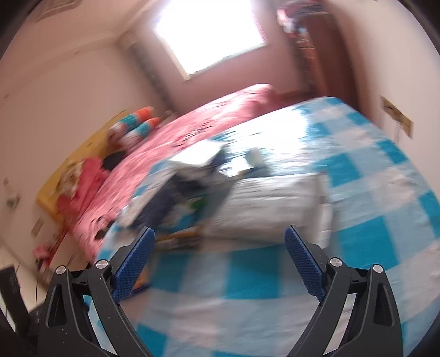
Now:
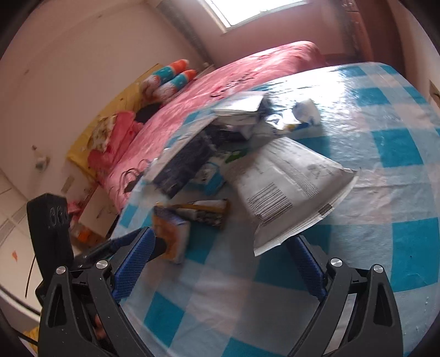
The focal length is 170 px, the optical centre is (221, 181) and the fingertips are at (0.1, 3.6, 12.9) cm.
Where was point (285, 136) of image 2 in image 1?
[239, 180]
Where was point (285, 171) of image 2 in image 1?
[238, 207]
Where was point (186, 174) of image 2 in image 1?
[156, 219]
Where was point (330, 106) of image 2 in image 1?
[276, 148]
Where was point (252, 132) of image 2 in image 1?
[209, 181]
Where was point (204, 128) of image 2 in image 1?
[170, 179]
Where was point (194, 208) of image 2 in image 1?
[172, 238]
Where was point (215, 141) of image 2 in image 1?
[180, 189]
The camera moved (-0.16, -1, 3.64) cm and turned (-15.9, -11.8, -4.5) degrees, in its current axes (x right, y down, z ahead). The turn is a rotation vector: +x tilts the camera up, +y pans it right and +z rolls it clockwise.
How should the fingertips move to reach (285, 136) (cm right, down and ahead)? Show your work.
Same point in image 1: (239, 180)
Lens distortion: small
With the camera's turn undone = (239, 180) rotated by (15.9, 11.8, 4.5) degrees = (279, 133)
Parallax in x = 279 − 285 = -6 px, too small to triangulate
Depth ≈ 19.2 cm
Right of the camera ≈ 7.7 cm
Down from the camera ≈ -5.6 cm
From the fingertips = (right, down, depth) − fingertips = (7.7, -5.6, 19.2) − (0.1, 3.6, 12.9) = (7.6, -9.2, 6.3) cm
Between the fingers? no
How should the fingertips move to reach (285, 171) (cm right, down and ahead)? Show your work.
Same point in image 1: (238, 207)
Lens distortion: too large to triangulate
Depth ≈ 13.4 cm
Right of the camera ≈ 5.3 cm
Down from the camera ≈ -0.9 cm
From the fingertips = (right, down, depth) − fingertips = (5.3, -0.9, 13.4) − (0.1, 3.6, 12.9) = (5.2, -4.5, 0.5) cm
Between the fingers? no
